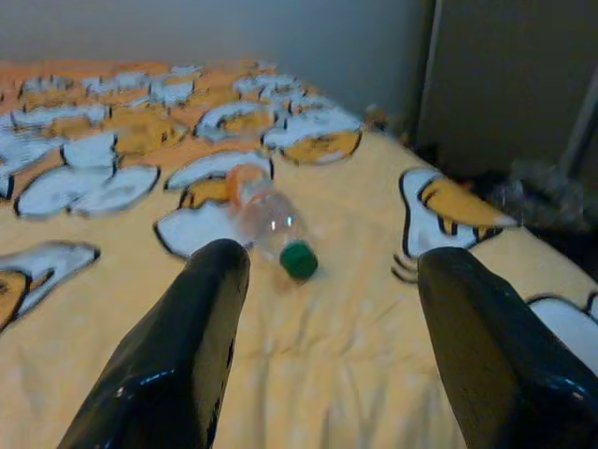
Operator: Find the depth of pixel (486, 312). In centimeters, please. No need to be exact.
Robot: About 7 cm from the camera.
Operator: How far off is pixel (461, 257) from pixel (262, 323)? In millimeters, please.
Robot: ~217 mm
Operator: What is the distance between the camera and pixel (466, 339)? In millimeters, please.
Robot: It's 75 mm away.
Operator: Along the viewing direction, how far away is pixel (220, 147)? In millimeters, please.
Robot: Estimated at 567 mm.
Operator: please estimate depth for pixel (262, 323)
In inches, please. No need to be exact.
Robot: Roughly 11 in from the viewpoint.
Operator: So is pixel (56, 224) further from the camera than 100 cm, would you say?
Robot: No
